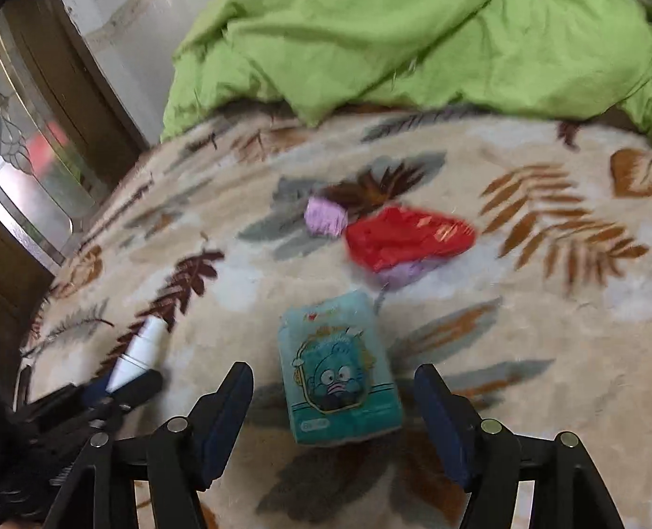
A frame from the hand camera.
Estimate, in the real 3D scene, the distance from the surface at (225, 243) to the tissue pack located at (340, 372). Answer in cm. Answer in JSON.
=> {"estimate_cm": 17.4}
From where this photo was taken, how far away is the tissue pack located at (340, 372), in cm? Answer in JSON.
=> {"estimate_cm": 12.2}
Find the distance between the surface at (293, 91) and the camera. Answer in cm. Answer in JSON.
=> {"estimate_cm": 32.8}
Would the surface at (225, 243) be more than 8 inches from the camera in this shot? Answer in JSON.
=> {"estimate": true}
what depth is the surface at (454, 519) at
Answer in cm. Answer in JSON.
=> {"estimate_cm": 8.3}
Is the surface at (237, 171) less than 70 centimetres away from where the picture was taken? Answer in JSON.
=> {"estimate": true}
